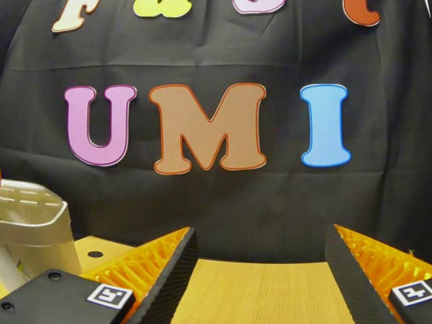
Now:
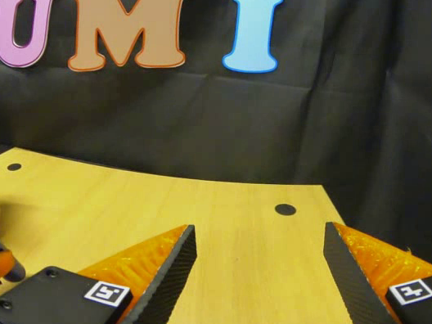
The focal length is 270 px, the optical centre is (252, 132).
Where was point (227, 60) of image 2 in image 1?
[305, 158]
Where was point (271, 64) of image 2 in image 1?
[345, 156]
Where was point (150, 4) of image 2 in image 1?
[229, 110]
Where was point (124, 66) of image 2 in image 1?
[210, 170]
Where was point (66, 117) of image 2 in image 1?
[152, 214]
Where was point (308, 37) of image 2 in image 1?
[375, 124]
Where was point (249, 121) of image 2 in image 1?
[333, 210]
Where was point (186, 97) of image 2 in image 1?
[273, 194]
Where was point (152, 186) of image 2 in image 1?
[247, 276]
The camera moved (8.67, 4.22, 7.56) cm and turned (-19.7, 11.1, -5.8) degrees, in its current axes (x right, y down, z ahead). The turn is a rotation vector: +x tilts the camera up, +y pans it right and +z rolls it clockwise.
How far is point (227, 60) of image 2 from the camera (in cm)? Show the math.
Match in image 1: (305, 158)
Lens distortion: too large to triangulate
Depth by eye: about 73.9 cm
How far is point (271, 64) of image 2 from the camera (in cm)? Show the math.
Match in image 1: (345, 156)
Lens distortion: too large to triangulate
Depth by eye: about 76.0 cm
